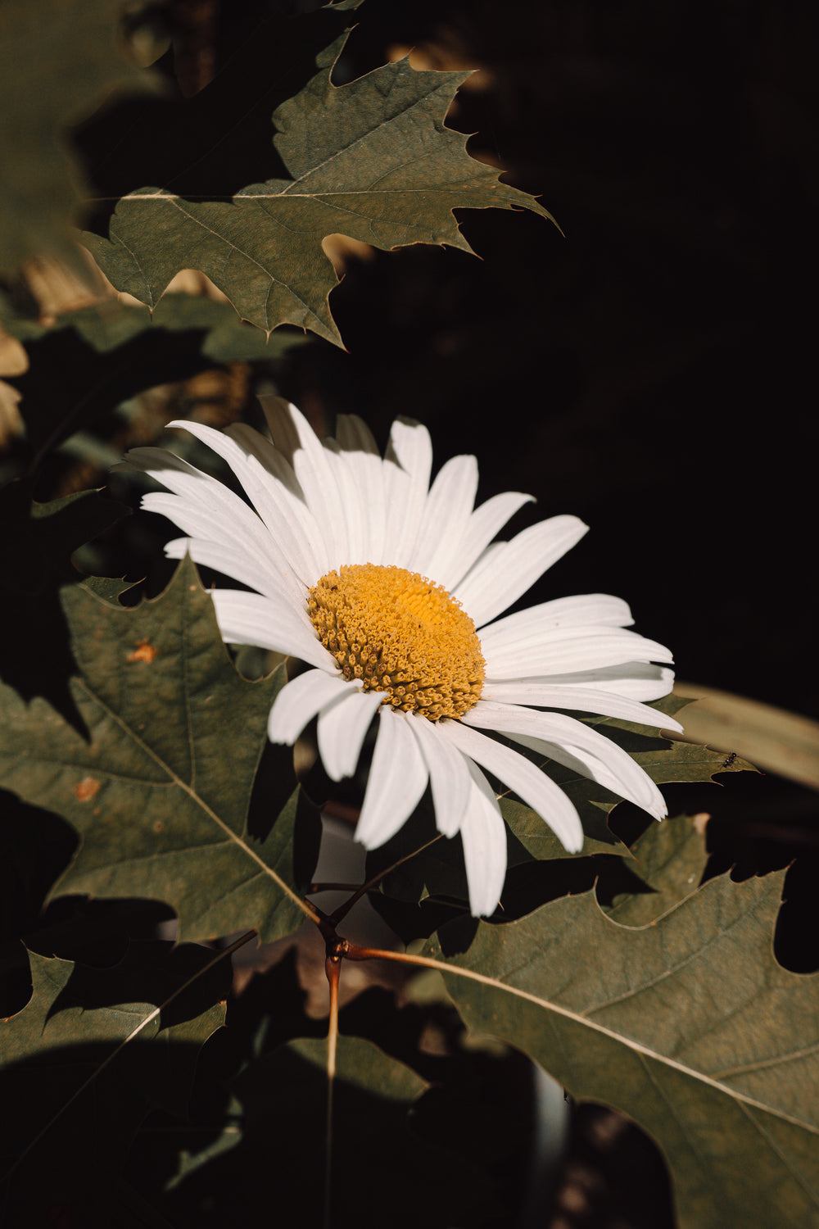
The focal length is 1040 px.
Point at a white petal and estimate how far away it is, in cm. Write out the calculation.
Pixel: (577, 746)
Edge pixels: (479, 702), (663, 800)
Apparent size = sqrt((663 - 479)^2 + (800 - 702)^2) = 208 px
Real size ≈ 2.5 cm
Depth = focal length * real size / apparent size = 1040 * 2.5 / 208 = 12.5 cm
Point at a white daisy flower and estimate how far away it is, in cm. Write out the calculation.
Pixel: (413, 628)
Edge pixels: (177, 422), (663, 815)
Apparent size = sqrt((663 - 177)^2 + (815 - 422)^2) = 625 px
Real size ≈ 8.8 cm
Depth = focal length * real size / apparent size = 1040 * 8.8 / 625 = 14.6 cm
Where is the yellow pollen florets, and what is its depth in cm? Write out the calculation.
Pixel: (400, 638)
Edge pixels: (319, 580), (479, 696)
Apparent size = sqrt((479 - 319)^2 + (696 - 580)^2) = 198 px
Real size ≈ 2.8 cm
Depth = focal length * real size / apparent size = 1040 * 2.8 / 198 = 14.7 cm
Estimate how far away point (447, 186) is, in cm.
12.3
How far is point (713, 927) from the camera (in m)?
0.125
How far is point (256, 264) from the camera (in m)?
0.121
